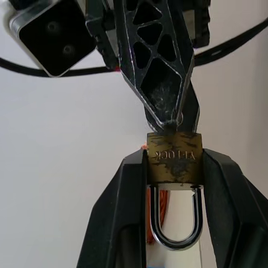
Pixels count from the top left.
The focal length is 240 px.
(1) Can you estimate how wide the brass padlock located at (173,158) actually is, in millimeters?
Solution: ~21 mm.
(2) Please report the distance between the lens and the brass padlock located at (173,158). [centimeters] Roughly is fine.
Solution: ~9 cm.
